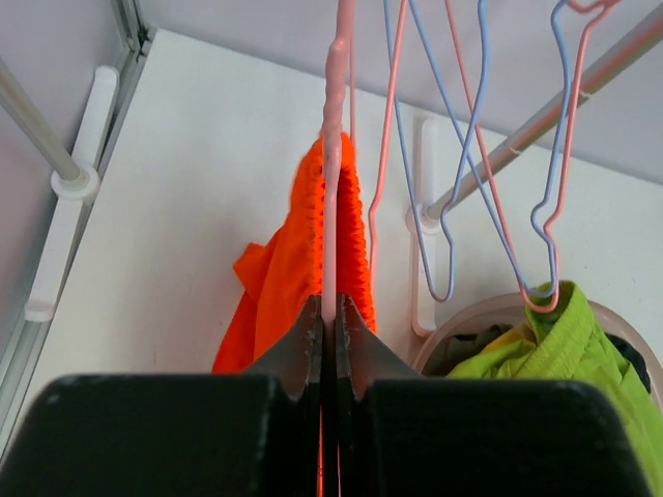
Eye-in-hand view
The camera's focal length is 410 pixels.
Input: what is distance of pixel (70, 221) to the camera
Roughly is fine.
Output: Estimated at 518 mm.
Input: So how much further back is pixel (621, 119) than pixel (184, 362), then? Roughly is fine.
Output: Roughly 182 mm farther from the camera.
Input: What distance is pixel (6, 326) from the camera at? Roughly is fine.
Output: That's 473 mm.
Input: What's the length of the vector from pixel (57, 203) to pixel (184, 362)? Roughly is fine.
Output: Just about 267 mm.
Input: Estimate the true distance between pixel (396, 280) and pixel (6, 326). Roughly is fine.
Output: Roughly 512 mm.
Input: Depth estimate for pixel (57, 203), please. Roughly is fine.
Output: Roughly 520 mm.
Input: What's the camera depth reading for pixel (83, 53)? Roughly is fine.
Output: About 536 mm from the camera.
